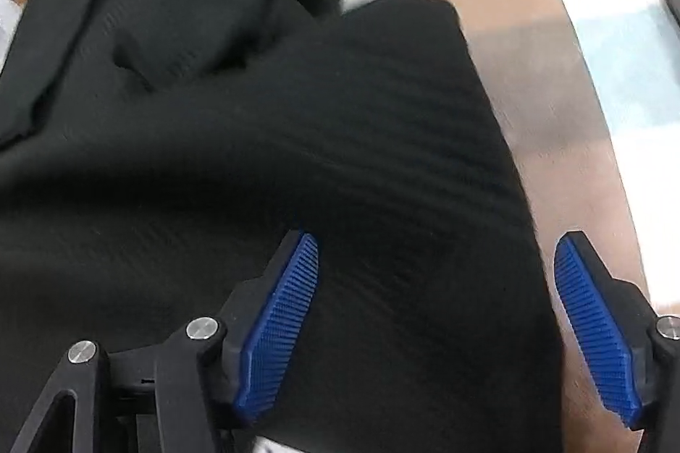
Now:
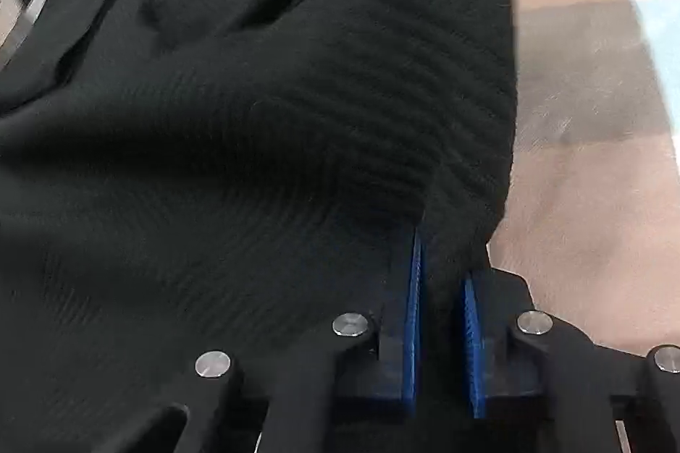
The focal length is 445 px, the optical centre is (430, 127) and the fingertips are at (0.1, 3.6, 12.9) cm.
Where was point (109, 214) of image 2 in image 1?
[105, 249]
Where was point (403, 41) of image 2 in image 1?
[373, 83]
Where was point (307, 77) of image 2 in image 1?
[283, 114]
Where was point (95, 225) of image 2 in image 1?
[92, 258]
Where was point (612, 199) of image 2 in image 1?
[561, 200]
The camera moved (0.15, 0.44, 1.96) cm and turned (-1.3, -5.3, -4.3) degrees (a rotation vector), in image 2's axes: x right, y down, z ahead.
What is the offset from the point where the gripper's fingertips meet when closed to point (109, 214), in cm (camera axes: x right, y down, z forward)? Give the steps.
Same point in image 1: (105, 249)
Lens distortion: too large to triangulate
Estimated depth: about 16.4 cm
Right of the camera: about -14.9 cm
Down from the camera: about 4.0 cm
From the fingertips = (right, down, depth) - fingertips = (-14.9, 4.0, 16.4) - (0.1, 3.6, 12.9) = (-15.0, 0.4, 3.5) cm
Between the fingers? no
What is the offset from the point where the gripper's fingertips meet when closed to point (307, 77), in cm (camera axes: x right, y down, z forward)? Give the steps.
Same point in image 1: (283, 114)
Lens distortion: too large to triangulate
Estimated depth: about 12.8 cm
Right of the camera: about -3.7 cm
Down from the camera: about -1.5 cm
From the fingertips = (right, down, depth) - fingertips = (-3.7, -1.5, 12.8) - (0.1, 3.6, 12.9) = (-3.8, -5.1, -0.1) cm
Between the fingers? no
